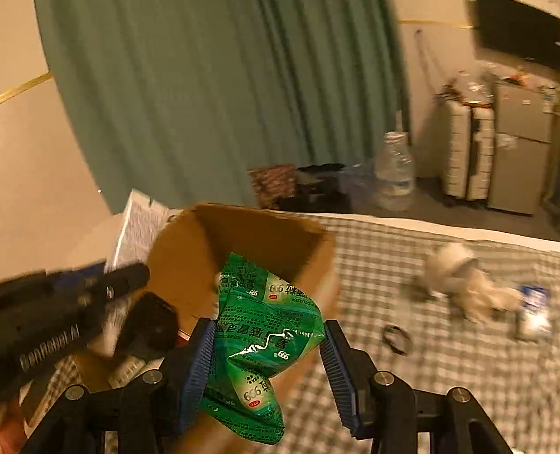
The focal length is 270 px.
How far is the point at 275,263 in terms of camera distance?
1.130 ft

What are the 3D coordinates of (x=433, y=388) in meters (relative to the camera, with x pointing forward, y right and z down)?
(0.228, 0.175, 0.174)

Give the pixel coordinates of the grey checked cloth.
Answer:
(497, 385)

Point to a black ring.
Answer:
(397, 339)

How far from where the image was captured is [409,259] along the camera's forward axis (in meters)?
0.387

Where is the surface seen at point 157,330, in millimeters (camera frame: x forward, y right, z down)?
(234, -120, 100)

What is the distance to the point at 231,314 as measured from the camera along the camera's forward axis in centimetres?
11.1

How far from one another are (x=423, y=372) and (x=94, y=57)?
1.178m

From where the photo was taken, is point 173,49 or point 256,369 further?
point 173,49

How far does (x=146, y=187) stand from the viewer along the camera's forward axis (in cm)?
95.2

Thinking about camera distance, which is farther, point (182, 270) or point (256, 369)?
point (182, 270)

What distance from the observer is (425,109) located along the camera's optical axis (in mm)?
1520

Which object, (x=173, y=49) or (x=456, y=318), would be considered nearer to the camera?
(x=456, y=318)

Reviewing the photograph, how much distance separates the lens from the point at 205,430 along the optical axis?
14.8 cm

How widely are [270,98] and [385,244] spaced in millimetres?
1649

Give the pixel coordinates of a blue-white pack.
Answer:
[534,312]

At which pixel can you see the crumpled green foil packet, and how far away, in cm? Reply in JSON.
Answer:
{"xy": [264, 325], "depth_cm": 10.6}

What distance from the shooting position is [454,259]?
0.285 m

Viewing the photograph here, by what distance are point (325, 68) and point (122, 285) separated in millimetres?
1981

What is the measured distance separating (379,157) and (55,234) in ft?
4.951

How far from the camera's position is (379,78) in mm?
1579
